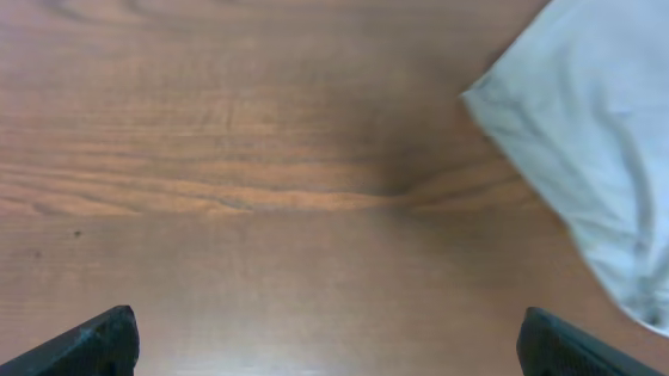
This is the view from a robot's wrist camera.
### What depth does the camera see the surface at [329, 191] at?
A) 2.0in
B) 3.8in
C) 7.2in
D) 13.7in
D)

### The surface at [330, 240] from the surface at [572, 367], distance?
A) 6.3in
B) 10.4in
B)

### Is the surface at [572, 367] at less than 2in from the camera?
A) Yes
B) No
B)

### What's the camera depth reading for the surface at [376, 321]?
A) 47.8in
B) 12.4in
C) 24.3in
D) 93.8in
B)

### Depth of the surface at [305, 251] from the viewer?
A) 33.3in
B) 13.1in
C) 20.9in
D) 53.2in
B)

